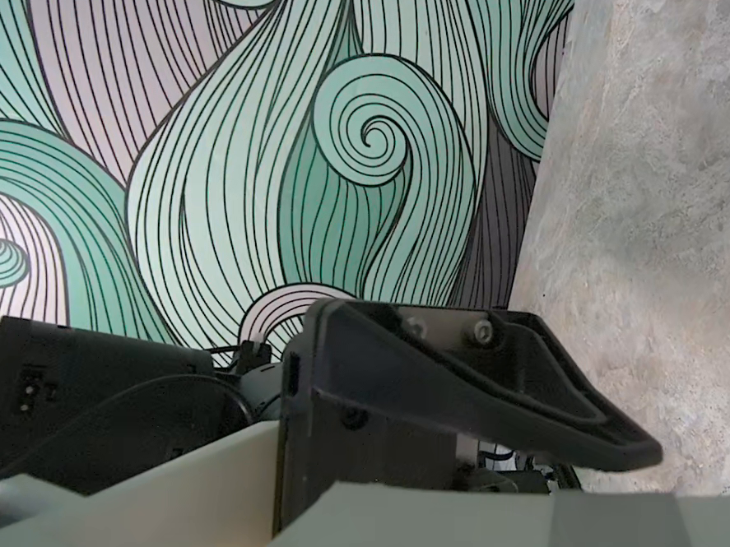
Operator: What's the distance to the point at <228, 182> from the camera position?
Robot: About 694 mm.
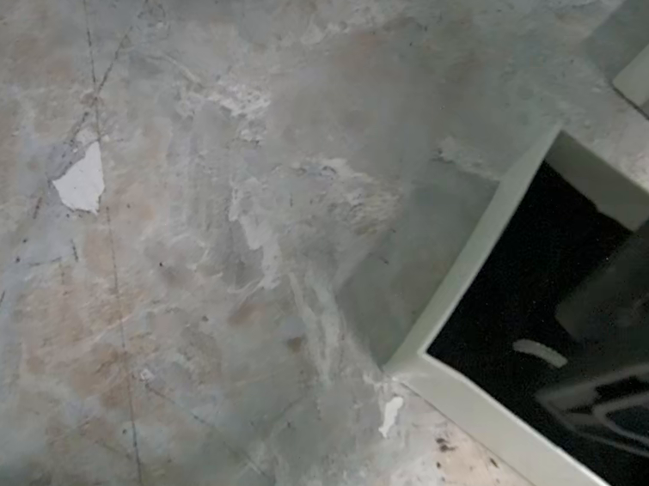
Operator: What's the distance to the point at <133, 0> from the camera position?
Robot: About 193 mm.
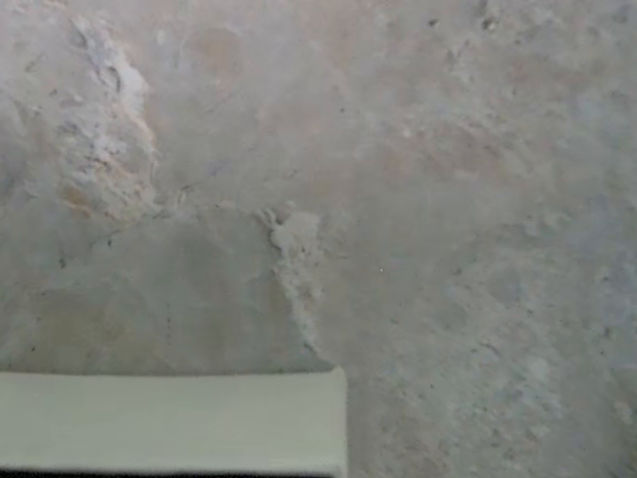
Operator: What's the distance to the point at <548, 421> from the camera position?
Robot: About 113 mm.
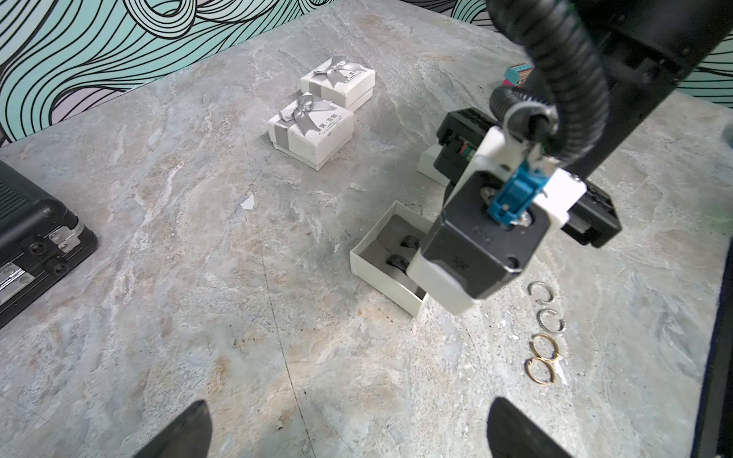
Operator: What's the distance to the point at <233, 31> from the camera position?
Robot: About 562 mm.
